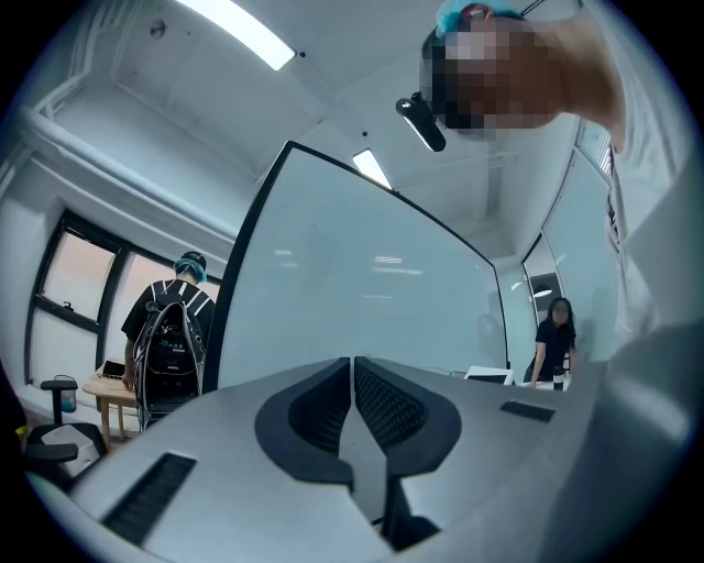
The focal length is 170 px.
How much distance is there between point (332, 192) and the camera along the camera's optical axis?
35.1 cm

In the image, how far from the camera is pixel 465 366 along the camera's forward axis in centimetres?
43.8

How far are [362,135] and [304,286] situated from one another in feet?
7.074

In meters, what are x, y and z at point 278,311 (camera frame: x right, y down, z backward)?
(-0.109, 0.047, -0.234)

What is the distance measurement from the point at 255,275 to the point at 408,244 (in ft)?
1.225

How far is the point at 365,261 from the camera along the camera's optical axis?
0.343 metres

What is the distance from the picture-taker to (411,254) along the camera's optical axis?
1.409 ft

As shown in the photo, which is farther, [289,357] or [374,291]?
[374,291]

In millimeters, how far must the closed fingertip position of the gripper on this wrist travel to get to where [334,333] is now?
166

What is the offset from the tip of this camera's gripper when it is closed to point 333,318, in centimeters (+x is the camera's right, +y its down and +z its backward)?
(-3.9, 1.1, -16.4)

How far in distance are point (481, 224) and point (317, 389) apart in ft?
12.396

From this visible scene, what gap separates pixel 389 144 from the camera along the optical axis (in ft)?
5.444

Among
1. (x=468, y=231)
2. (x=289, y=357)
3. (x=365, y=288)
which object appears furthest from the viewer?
(x=468, y=231)

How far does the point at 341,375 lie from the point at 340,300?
0.197 meters

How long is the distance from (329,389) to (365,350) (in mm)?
218

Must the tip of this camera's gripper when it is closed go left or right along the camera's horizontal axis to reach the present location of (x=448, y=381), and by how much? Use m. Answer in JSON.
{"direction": "right", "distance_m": 0.041}

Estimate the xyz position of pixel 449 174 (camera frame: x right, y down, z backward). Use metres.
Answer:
(1.375, -1.499, -1.917)

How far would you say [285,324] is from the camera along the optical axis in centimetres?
23.3

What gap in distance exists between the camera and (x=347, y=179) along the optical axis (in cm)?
39.0

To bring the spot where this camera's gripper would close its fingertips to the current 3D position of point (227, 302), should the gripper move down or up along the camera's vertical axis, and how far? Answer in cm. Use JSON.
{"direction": "up", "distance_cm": 2.2}

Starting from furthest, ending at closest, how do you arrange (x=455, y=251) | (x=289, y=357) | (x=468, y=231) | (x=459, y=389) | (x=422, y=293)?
(x=468, y=231), (x=455, y=251), (x=422, y=293), (x=289, y=357), (x=459, y=389)

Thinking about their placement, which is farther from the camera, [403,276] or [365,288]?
[403,276]

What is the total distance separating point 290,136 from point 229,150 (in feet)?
2.819

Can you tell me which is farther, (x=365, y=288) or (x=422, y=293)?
(x=422, y=293)

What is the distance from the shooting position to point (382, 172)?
1500mm

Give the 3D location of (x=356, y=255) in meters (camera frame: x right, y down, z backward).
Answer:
(0.010, -0.050, -0.335)

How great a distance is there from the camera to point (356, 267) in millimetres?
327
